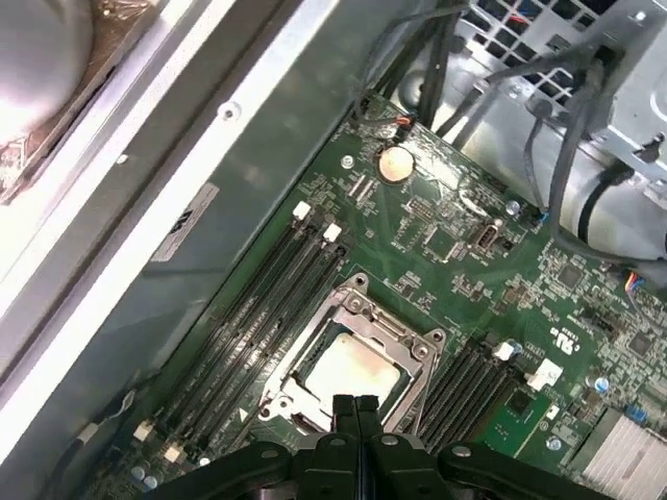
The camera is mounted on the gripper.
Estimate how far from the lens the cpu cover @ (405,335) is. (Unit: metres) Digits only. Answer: 0.235
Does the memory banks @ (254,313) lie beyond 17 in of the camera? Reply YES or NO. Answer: NO
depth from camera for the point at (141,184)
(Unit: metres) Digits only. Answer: 0.090
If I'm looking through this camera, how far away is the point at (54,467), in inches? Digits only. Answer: 7.1
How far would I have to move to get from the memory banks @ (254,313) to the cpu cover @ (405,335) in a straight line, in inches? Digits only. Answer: 3.4
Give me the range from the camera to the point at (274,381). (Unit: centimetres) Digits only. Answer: 23.7
